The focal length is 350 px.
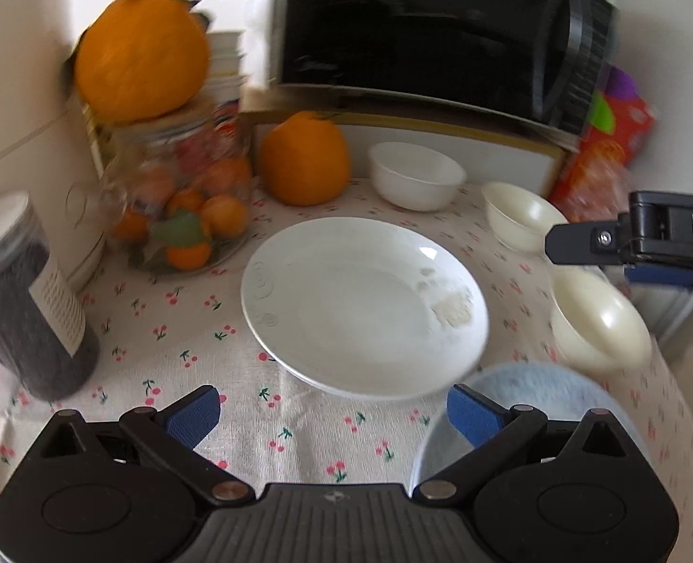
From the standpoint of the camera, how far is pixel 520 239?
340 mm

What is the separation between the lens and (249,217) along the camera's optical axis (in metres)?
0.295

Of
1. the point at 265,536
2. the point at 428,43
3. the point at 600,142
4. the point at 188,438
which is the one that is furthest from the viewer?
the point at 600,142

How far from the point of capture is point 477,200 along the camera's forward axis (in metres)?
0.440

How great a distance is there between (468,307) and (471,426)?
15.8 centimetres

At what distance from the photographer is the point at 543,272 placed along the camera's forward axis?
343 mm

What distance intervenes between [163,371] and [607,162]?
0.816 meters

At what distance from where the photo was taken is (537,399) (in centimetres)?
19.9

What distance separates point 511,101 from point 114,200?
44.0 cm

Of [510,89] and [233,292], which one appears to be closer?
[233,292]

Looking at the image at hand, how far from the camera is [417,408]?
0.206m

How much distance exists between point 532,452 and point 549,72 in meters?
0.474

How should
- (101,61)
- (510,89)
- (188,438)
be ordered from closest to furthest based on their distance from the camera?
(188,438)
(101,61)
(510,89)

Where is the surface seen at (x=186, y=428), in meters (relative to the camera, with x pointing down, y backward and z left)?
(0.046, -0.097, 0.051)

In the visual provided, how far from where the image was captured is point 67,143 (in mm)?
178

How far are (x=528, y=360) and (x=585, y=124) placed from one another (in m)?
0.400

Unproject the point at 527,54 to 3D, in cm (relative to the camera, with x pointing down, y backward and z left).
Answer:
(-28.8, -33.0, -22.6)

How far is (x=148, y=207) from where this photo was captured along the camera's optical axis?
0.228 metres

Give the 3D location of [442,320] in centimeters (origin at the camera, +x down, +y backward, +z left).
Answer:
(2.8, -25.8, -7.2)

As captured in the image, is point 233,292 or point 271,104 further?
point 271,104

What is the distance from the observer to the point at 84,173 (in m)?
0.191

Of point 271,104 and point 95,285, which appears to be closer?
point 95,285

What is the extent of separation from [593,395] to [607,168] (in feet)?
2.010
